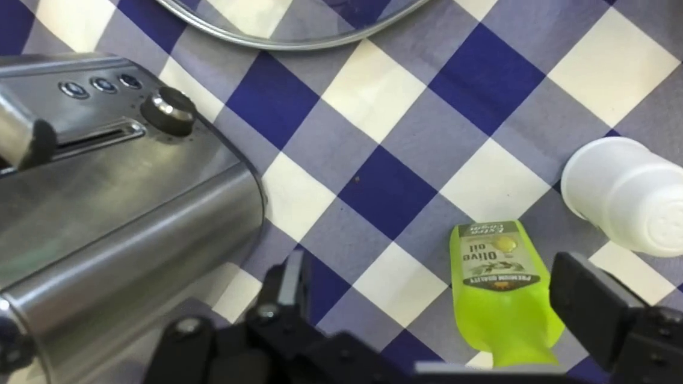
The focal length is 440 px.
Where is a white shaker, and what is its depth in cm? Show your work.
Position in the image: (637, 195)
Edge pixels: (613, 241), (662, 157)
Span in pixels = √((662 − 613)² + (241 − 157)²) = 97 px
True span ≈ 3.9 cm
Depth = focal length × true span ÷ span in pixels = 440 × 3.9 ÷ 97 = 17.7 cm
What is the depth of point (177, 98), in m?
0.227
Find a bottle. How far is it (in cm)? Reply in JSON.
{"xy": [498, 283], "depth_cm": 18.1}
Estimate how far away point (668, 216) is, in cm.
16.7
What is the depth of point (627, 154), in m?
0.199
